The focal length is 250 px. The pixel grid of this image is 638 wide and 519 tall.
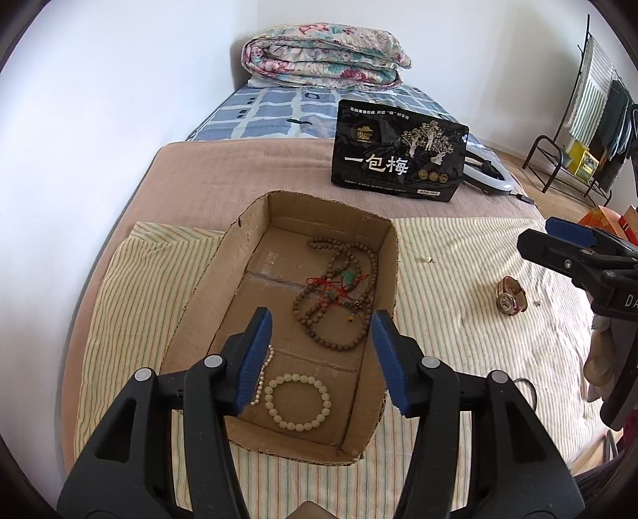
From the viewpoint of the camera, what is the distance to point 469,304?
28.5 centimetres

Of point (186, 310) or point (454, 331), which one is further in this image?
point (454, 331)

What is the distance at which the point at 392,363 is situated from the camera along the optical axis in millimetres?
77

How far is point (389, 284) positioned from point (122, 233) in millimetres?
413

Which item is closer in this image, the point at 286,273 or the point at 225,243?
the point at 225,243

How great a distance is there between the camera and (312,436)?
18.1 cm

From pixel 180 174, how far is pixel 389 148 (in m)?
0.396

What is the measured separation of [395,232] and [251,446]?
252 millimetres

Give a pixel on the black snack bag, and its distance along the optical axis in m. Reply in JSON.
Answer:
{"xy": [399, 156], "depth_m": 0.383}

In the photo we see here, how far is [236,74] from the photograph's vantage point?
866 millimetres

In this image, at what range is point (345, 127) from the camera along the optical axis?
0.358 metres

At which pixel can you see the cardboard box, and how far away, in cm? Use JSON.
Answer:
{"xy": [279, 224], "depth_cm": 33.0}

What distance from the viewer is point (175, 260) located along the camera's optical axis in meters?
0.290

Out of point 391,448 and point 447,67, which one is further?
point 447,67

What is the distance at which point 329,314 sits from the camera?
264 mm

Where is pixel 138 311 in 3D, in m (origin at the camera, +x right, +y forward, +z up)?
(-0.225, 0.238, -0.074)

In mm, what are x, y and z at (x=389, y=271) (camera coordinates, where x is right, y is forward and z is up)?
(75, 258, -21)

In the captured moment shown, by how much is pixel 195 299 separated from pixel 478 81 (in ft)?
6.653

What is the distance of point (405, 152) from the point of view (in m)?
0.379
